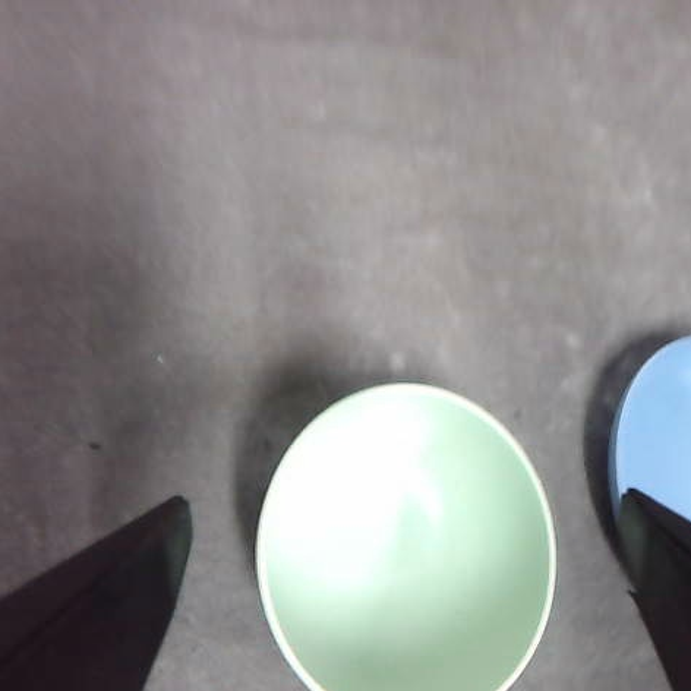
need to line up on the green bowl near (406, 543), how much each way
(Unit: cm) Answer: left: 0.2 cm; down: 13.6 cm
Measured only along the gripper's pointing direction, how far away from the fingertips is the green bowl near (406, 543)? (Unit: cm) Answer: 17.4 cm
